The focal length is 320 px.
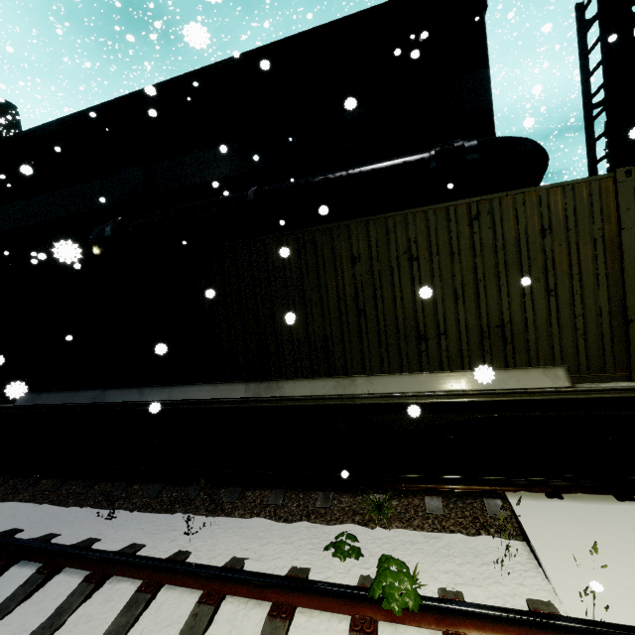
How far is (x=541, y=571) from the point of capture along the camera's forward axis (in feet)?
10.5

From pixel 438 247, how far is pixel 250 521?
478cm

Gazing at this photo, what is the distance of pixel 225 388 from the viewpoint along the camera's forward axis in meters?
5.46

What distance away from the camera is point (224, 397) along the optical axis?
17.6 feet

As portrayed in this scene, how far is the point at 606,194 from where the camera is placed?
4004 millimetres

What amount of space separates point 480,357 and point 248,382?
364 centimetres

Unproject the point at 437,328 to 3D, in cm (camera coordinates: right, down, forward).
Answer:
(173, 17, 461)

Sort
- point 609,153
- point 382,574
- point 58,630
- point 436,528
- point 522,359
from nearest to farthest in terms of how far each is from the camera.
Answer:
point 382,574
point 58,630
point 436,528
point 522,359
point 609,153

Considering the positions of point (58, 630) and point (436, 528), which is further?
point (436, 528)

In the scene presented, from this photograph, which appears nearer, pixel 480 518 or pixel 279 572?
pixel 279 572

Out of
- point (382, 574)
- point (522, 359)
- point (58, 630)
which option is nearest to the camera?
point (382, 574)

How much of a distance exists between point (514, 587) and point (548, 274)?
356 cm

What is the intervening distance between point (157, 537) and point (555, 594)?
464 cm

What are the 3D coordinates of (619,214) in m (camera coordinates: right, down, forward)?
(3.73, -1.27, 3.92)

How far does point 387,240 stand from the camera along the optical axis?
4.72 meters

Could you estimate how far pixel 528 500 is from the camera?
417 centimetres

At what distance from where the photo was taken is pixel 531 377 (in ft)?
13.8

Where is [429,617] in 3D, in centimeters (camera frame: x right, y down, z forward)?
(96, 258, 272)

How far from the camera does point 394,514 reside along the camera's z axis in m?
4.35

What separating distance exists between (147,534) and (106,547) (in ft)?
1.56

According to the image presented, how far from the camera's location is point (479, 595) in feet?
9.77

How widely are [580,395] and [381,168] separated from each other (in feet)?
20.6
